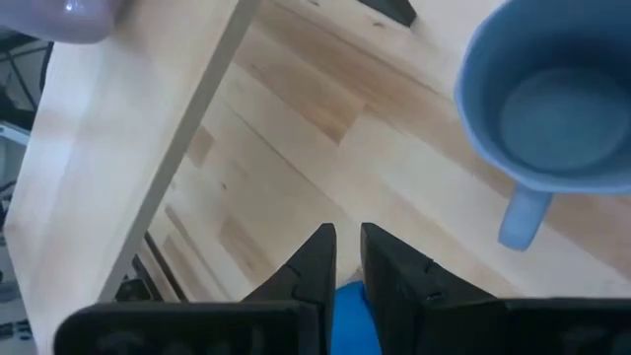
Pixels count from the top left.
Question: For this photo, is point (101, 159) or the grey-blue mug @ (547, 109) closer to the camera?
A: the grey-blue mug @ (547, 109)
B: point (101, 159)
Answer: A: the grey-blue mug @ (547, 109)

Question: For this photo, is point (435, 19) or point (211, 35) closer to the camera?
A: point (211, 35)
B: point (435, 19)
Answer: A: point (211, 35)

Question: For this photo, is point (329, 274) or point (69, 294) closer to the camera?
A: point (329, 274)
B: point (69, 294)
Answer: A: point (329, 274)

